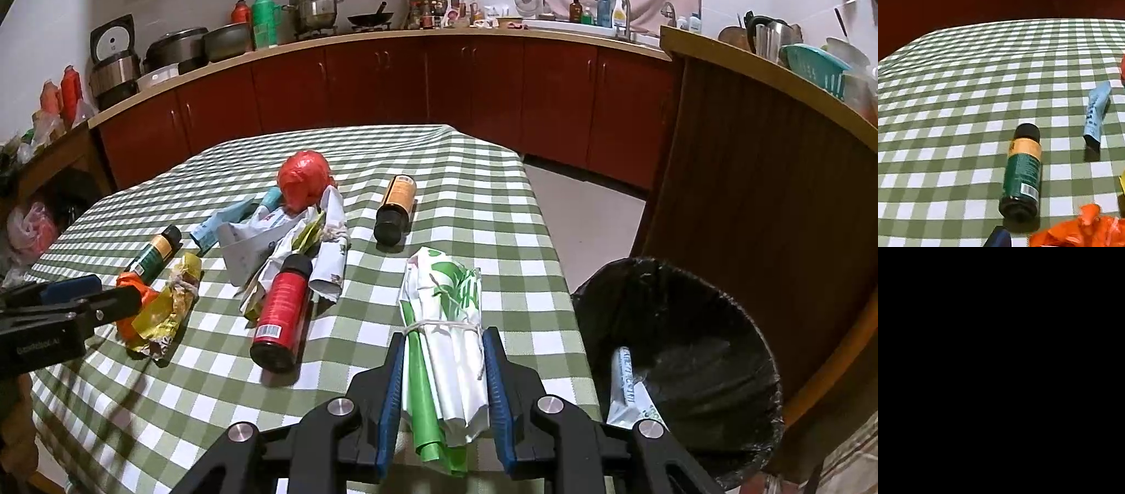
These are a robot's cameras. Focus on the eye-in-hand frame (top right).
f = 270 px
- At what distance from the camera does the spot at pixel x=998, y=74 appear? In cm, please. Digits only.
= 32.4
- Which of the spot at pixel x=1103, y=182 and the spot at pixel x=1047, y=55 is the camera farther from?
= spot at pixel x=1047, y=55
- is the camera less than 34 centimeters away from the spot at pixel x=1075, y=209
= yes
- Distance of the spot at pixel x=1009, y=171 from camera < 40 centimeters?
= yes
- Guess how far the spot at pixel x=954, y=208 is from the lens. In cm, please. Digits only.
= 18.3
